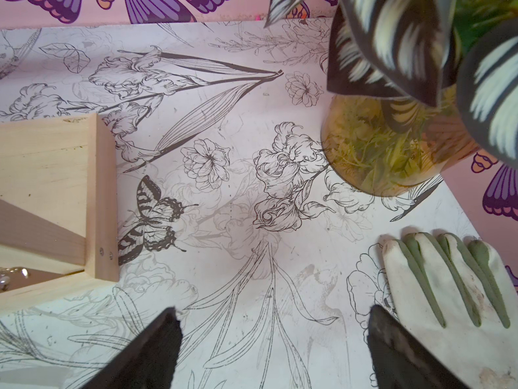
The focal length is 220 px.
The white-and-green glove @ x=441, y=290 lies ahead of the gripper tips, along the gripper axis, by 10 cm.
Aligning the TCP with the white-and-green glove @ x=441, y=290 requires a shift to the right.
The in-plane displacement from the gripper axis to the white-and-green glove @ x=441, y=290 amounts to 17 cm right and 9 cm down.
